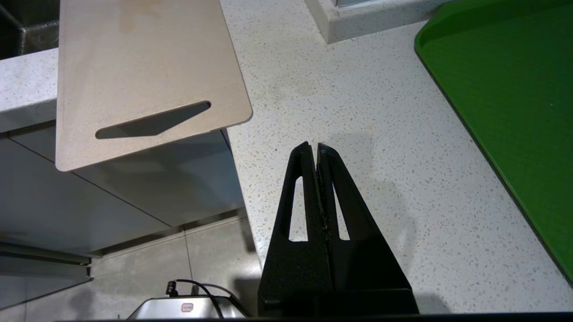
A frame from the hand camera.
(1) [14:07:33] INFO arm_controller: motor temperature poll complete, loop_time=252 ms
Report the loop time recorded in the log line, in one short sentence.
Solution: The loop time is 252 ms.
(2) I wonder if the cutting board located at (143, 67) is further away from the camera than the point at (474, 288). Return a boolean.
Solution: True
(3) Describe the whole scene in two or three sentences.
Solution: A black two-fingered gripper points over a pale speckled countertop in what looks like a kitchen. A beige board with a slot near one end overhangs the counter's edge on the left, and a green tray or board lies on the right. Below the counter are grey cabinet fronts, a tiled floor and a pale device with a black cable.
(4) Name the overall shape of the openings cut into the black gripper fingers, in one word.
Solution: Triangular
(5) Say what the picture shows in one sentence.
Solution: The picture shows a black gripper above a speckled white counter, between a beige board and a green tray-like item.
